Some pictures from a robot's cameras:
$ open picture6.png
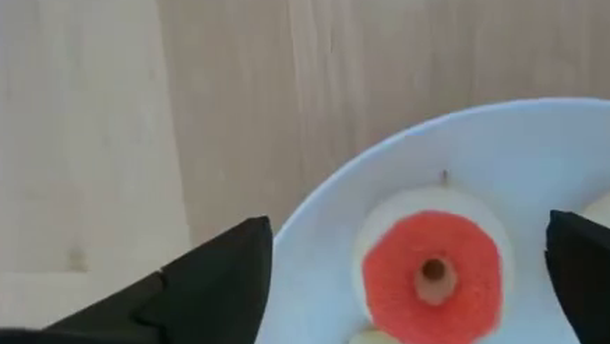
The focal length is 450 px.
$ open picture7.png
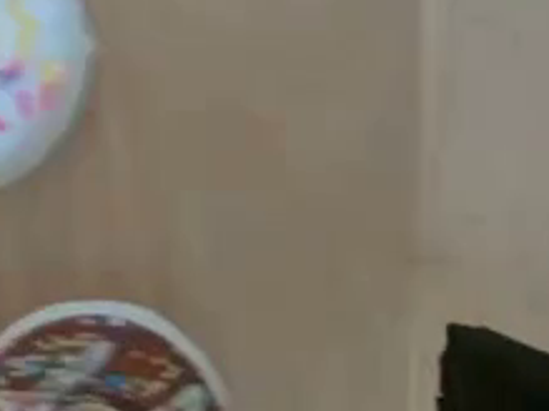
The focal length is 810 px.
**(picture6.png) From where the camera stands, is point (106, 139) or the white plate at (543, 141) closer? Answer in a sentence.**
The white plate at (543, 141) is nearer the lens.

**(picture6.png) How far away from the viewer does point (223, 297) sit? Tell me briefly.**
Depth: 8.1 cm.

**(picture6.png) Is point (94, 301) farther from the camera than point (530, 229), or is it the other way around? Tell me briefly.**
Probably point (94, 301).

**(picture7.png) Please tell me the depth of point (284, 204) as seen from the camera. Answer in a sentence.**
The camera is 16.0 cm from point (284, 204).

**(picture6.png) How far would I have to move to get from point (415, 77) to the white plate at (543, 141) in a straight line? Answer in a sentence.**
It's about 4.4 cm.

